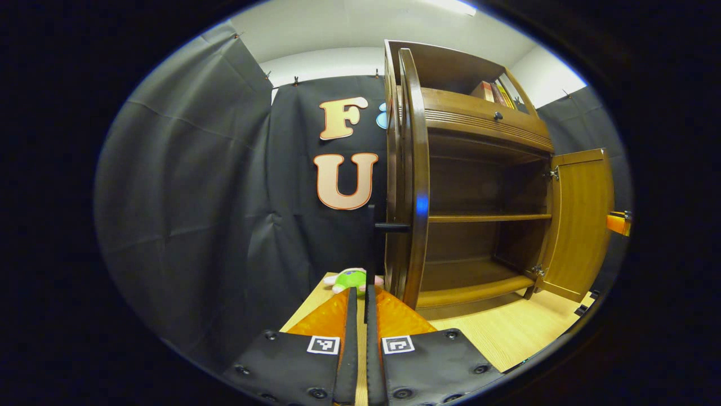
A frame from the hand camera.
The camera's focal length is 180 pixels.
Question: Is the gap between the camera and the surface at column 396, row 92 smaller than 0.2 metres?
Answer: Nope

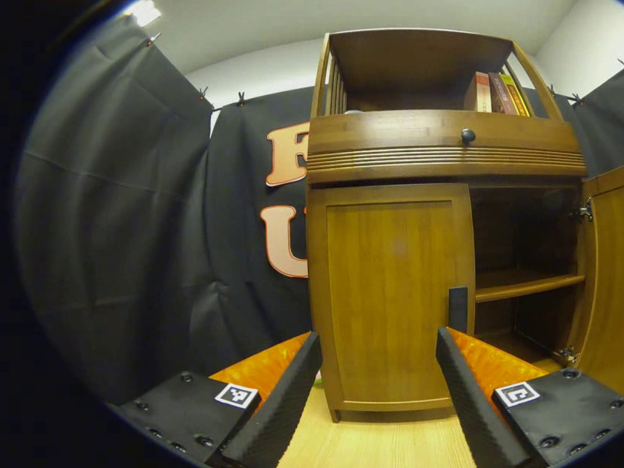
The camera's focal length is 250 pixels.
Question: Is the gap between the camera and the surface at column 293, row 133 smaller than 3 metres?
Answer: Yep

